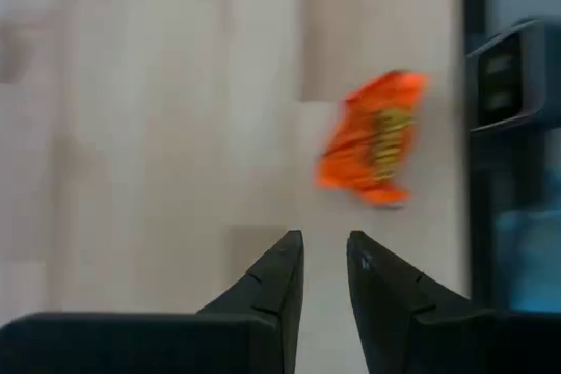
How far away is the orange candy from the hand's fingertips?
I estimate 8.1 cm.
